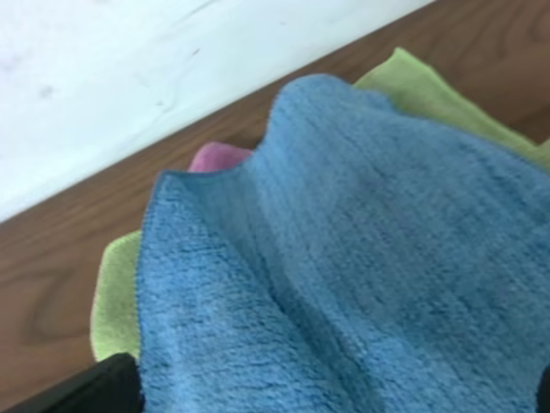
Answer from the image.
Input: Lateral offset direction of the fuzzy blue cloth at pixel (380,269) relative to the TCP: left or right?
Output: To grasp the fuzzy blue cloth at pixel (380,269), the jaws have to slide right.
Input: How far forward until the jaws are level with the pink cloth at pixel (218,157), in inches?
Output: Moving straight along its axis, the tool tip reaches the level of the pink cloth at pixel (218,157) after 7.2in.
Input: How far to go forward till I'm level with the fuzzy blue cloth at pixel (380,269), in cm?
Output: Projected onto the approach axis, the distance from the fingertips to the fuzzy blue cloth at pixel (380,269) comes to 7.1cm.
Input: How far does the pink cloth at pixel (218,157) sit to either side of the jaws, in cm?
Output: The lateral move that lines the hand up with the pink cloth at pixel (218,157) is 7.3cm to the left.
